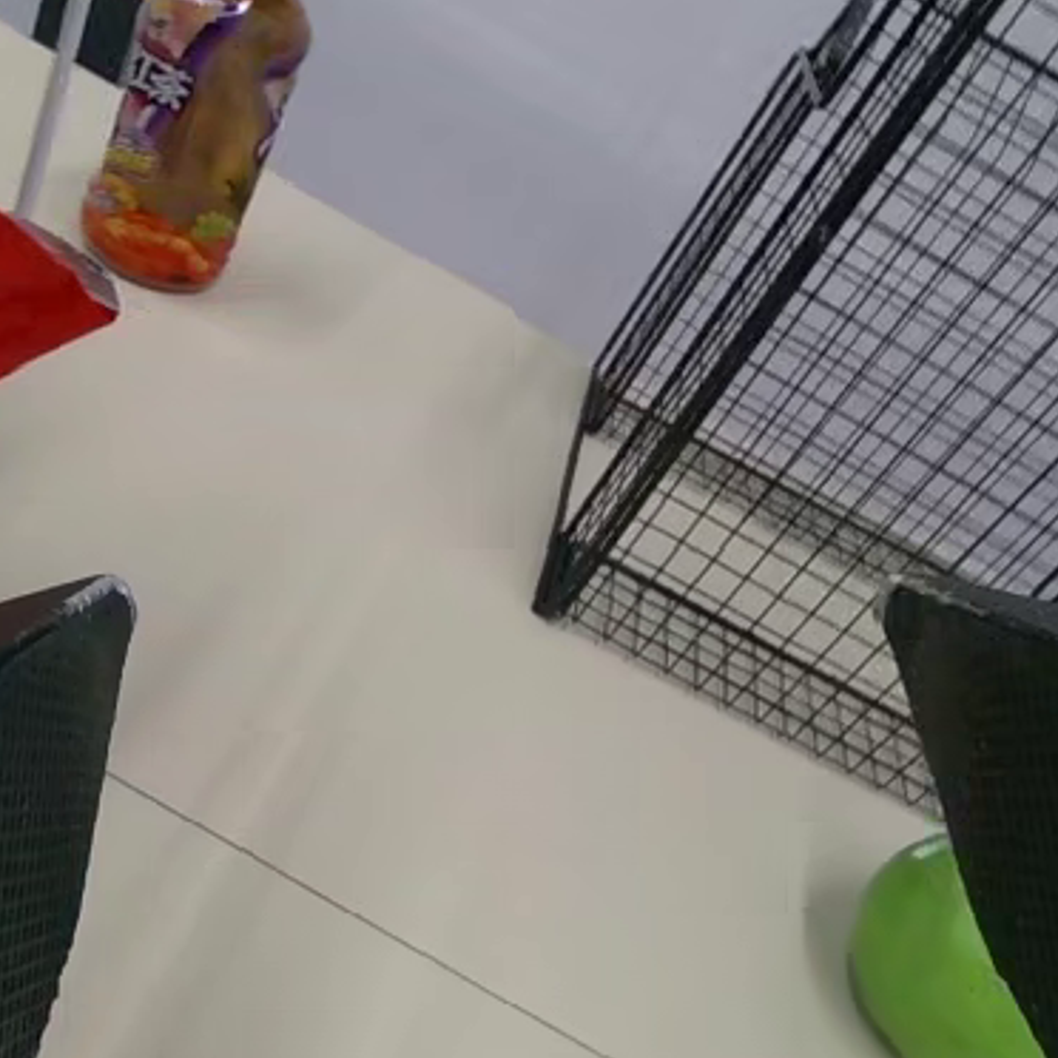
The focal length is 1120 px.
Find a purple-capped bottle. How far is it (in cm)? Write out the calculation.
Location: (217, 49)
Edges: (129, 52), (284, 110)
Size in the image = √((284 - 129)² + (110 - 52)²) = 165 px
True size ≈ 6.0 cm
Depth = focal length · true size / size in the image = 1120 · 6.0 / 165 = 40.7 cm
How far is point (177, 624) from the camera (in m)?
0.320
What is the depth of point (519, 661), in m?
0.374
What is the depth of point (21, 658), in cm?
7.5
